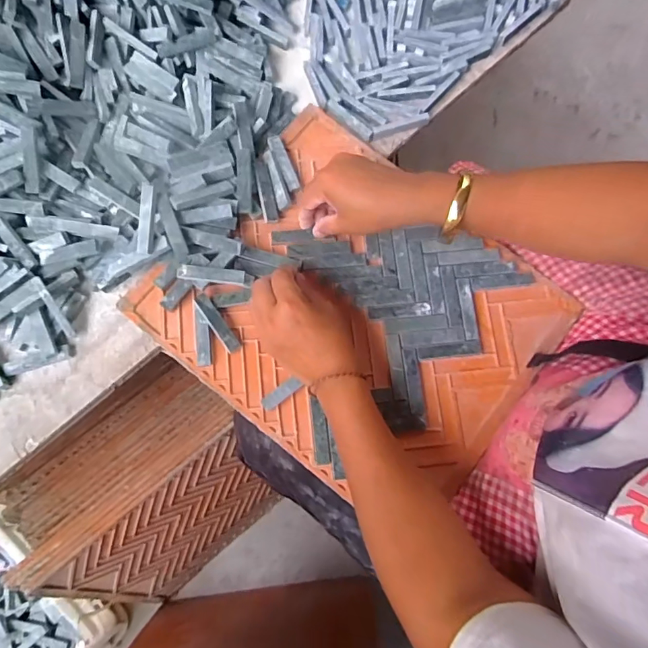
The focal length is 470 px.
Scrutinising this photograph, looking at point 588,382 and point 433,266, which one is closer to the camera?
point 588,382

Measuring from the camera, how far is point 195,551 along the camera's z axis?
71.8 cm

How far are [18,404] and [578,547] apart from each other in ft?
1.52

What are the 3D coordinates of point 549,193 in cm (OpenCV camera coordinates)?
(17.7, -10.2, 36.5)

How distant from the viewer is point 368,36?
1.703 feet

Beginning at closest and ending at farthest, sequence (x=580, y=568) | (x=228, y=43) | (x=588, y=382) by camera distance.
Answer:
(x=580, y=568), (x=588, y=382), (x=228, y=43)

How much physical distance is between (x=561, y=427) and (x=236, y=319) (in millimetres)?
290

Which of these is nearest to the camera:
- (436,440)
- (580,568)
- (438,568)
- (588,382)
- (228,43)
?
(580,568)

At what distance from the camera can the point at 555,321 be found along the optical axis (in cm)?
46.4

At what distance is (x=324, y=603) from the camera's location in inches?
26.13

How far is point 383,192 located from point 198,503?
50.8 centimetres

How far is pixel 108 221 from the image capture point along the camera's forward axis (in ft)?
1.54

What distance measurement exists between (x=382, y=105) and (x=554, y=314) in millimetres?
280

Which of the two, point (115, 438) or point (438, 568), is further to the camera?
point (115, 438)

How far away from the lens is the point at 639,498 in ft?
0.80

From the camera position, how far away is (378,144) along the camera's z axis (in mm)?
493

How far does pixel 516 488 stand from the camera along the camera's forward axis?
0.37 meters

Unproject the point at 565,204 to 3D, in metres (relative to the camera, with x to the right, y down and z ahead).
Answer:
(0.187, -0.093, 0.362)

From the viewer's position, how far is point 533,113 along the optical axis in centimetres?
98.2

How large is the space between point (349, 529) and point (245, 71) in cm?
47.6

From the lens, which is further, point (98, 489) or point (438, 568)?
point (98, 489)

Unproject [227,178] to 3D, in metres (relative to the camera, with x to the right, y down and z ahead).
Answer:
(-0.096, -0.144, 0.464)

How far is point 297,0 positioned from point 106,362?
0.46 meters
